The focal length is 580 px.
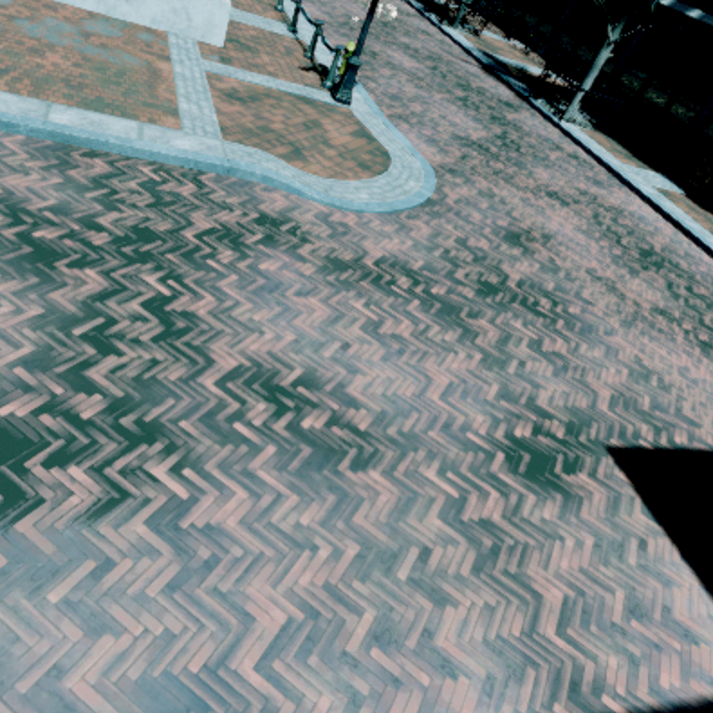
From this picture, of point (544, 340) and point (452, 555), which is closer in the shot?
point (452, 555)

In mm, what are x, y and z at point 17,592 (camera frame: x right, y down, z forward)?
(-2110, 1469, 3358)

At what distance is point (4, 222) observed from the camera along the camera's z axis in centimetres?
582

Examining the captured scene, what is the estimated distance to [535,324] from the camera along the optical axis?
28.0 ft

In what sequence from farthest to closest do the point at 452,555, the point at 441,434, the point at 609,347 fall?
the point at 609,347
the point at 441,434
the point at 452,555

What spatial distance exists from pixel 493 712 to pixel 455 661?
0.38 meters

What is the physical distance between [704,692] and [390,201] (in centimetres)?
755

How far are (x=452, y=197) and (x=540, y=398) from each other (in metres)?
5.23

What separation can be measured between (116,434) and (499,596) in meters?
3.36

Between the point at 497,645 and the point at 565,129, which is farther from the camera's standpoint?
the point at 565,129

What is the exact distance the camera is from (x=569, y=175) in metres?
15.0

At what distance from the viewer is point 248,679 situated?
3.55 metres

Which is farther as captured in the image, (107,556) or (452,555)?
(452,555)

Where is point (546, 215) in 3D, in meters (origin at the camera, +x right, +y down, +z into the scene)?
(3.75, -2.83, 12.18)

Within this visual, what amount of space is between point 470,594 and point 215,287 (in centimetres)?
401

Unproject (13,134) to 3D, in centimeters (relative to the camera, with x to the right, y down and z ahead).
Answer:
(-449, -290, 715)

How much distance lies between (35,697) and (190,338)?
3.33m

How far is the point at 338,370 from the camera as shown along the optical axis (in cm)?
611

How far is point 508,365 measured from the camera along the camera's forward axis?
24.4 ft

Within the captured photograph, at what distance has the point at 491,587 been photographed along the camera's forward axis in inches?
190

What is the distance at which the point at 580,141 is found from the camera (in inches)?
696

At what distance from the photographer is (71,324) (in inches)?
203

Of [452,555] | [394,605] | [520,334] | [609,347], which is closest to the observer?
[394,605]
